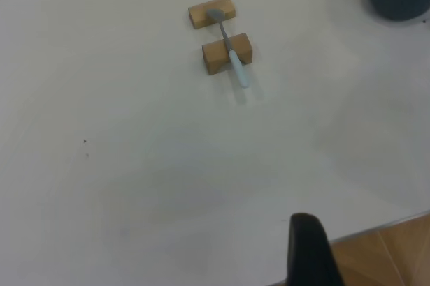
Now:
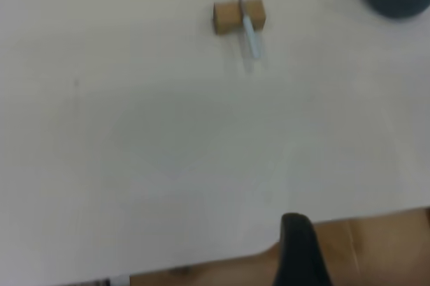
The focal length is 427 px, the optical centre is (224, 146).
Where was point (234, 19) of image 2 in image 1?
[222, 57]
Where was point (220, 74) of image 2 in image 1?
[217, 109]
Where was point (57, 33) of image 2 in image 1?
[60, 99]
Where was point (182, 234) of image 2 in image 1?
[200, 269]
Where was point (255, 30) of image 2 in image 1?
[244, 63]
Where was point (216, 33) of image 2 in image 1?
[208, 73]
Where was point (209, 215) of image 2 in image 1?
[225, 246]
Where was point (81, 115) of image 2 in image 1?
[89, 169]
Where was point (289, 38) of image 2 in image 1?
[278, 64]
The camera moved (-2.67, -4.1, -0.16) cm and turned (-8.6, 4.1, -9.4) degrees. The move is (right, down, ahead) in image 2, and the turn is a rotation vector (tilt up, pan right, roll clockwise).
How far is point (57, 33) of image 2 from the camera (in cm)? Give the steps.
Same point in image 1: (60, 99)
Lens distortion: small
Corrected for the turn = (60, 99) rotated by (8.6, -4.1, 9.4) degrees = (34, -1)
Shift in y = -1 - 33 = -34 px
Pixels from centre = -1 - 146 = -147 px
Depth = (focal length * move down - pixels from centre * move ahead) / shift = (427 * (-4.1) - (-147) * (-0.16)) / (-34) = (-1750.7 - 23.52) / (-34) = -1774.22 / (-34) = 52.2 cm
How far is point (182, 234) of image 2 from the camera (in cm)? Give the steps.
Same point in image 1: (200, 269)
Lens distortion: small
Corrected for the turn = (200, 269) rotated by (8.6, -4.1, 9.4) degrees = (156, 195)
Shift in y = 195 - 234 = -39 px
Pixels from centre = 195 - 146 = 49 px
Depth = (focal length * move down - pixels from centre * move ahead) / shift = (427 * (-4.1) - 49 * (-0.16)) / (-39) = (-1750.7 - (-7.84)) / (-39) = -1742.86 / (-39) = 44.7 cm
